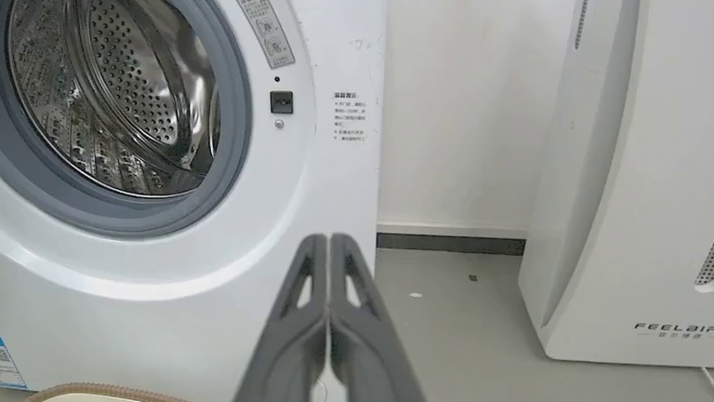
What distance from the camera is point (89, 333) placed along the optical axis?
591 mm

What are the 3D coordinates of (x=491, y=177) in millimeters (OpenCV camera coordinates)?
(285, -50, 1003)

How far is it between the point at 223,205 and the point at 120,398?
277 millimetres

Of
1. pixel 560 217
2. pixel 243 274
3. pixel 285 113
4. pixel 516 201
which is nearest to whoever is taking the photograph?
pixel 285 113

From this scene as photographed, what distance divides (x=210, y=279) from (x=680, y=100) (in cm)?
59.8

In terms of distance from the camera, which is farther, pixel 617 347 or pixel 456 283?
pixel 456 283

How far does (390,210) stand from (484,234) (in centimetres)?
22.1

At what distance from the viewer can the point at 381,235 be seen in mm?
1076

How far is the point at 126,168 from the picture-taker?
812mm

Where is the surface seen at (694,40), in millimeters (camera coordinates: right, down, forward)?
(376, -179, 535)

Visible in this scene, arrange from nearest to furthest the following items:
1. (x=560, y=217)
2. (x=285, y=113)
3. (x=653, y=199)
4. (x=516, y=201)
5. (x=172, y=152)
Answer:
(x=285, y=113)
(x=653, y=199)
(x=560, y=217)
(x=172, y=152)
(x=516, y=201)

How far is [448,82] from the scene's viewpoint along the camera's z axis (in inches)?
36.30

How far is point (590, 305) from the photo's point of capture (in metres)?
0.719

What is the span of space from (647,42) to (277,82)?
42.1 cm

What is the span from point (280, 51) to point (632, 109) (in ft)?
1.409

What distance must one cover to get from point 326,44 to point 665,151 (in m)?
0.455

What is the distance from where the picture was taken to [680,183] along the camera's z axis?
1.998ft

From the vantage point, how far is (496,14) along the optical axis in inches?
34.07

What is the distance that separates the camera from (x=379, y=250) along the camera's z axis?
3.614 feet

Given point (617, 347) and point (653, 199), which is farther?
point (617, 347)

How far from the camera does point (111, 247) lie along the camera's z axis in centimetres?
54.5

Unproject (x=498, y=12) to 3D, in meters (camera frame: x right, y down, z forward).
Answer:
(0.256, -0.342, 0.864)

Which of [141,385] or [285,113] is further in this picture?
[141,385]
